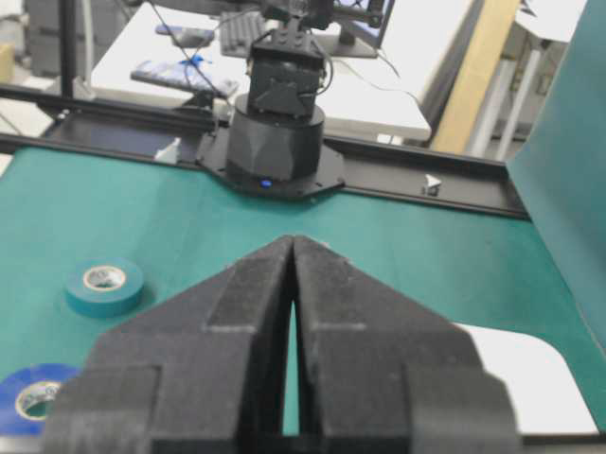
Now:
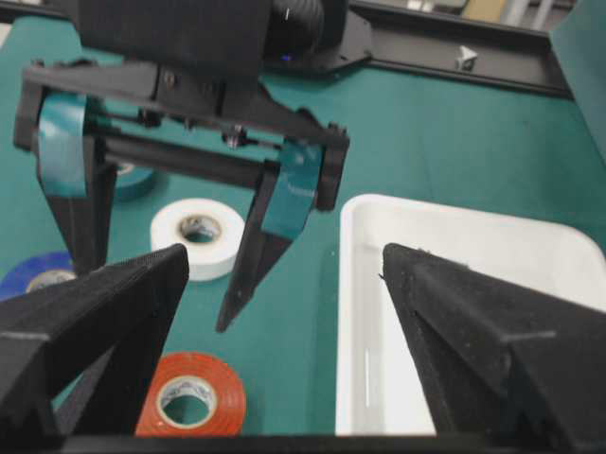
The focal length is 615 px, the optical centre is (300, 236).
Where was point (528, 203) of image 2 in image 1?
[493, 316]
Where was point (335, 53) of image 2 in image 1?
[311, 180]
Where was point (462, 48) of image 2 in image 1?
[427, 176]
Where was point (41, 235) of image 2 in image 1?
[31, 346]
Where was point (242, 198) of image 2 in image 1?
hidden
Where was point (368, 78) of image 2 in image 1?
[342, 203]
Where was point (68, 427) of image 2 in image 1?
on the gripper
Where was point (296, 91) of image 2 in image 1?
[276, 214]
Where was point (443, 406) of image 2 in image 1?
on the gripper
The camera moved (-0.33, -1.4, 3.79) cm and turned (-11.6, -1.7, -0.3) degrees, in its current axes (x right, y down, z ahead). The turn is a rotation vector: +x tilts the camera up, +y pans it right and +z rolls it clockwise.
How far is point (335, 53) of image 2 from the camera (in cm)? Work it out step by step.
Same point in image 1: (311, 180)
Lens distortion: small
Corrected for the turn = (311, 180) rotated by (11.6, 1.7, 0.3) degrees = (331, 50)
Disparity in x = 331 − 335 = -4 px, too small to triangulate
Depth by eye ≈ 72.9 cm
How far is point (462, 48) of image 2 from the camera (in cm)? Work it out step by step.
Same point in image 1: (427, 176)
Lens distortion: small
Corrected for the turn = (427, 176) rotated by (11.6, 1.7, 0.3) degrees = (453, 46)
Disparity in x = 453 − 462 = -9 px, too small to triangulate
Depth by eye ≈ 82.3 cm
